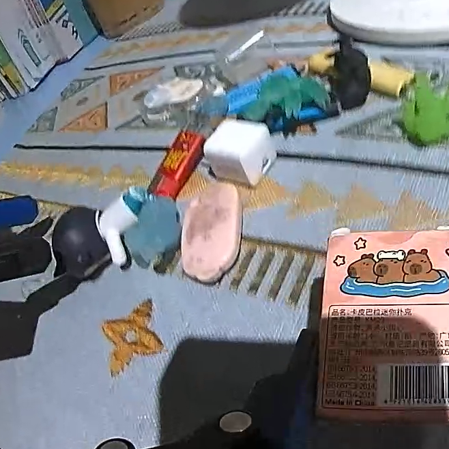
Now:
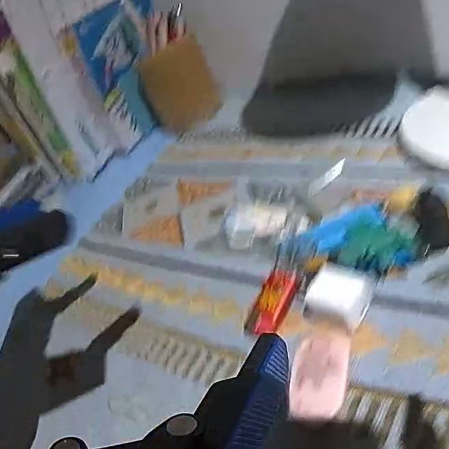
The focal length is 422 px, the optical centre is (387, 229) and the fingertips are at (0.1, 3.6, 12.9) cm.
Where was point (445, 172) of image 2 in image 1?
[374, 44]
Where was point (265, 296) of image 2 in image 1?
[169, 159]
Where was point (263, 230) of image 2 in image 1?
[178, 99]
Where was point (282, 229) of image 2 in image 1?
[196, 96]
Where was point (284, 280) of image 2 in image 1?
[188, 141]
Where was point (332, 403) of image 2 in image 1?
[220, 255]
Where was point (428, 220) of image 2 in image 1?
[341, 75]
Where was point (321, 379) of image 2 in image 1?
[209, 232]
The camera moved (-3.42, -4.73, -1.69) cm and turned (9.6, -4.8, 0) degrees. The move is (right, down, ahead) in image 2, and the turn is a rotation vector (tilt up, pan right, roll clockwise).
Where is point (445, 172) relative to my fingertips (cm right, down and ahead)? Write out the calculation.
In image 1: (374, 44)
Lens distortion: too large to triangulate
Estimated depth ≈ 34.1 cm
Right of the camera = (x − centre x) × depth / focal length = (445 − 387) × 34.1 / 422 = 4.7 cm
Down from the camera = (y − centre y) × depth / focal length = (172 − 229) × 34.1 / 422 = -4.6 cm
Offset = (right, down, depth) − fingertips = (4.7, -4.6, 34.1) − (0.1, 3.6, 12.9) = (4.6, -8.2, 21.2) cm
Between the fingers? no
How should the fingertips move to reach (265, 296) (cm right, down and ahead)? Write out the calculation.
In image 1: (169, 159)
Lens distortion: too large to triangulate
Estimated depth ≈ 26.3 cm
Right of the camera ≈ -7.9 cm
Down from the camera ≈ 4.3 cm
Offset = (right, down, depth) − fingertips = (-7.9, 4.3, 26.3) − (0.1, 3.6, 12.9) = (-8.0, 0.7, 13.4) cm
Between the fingers? no
